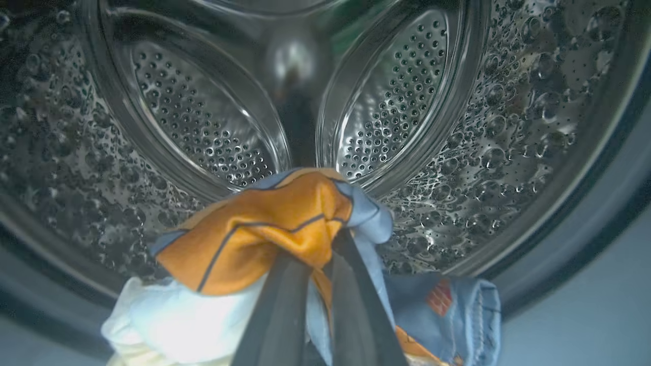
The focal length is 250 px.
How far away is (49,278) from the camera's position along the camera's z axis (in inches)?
5.89

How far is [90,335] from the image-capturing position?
14.9cm

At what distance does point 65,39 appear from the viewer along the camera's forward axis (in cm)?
24.8

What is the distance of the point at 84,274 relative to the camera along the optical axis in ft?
0.573
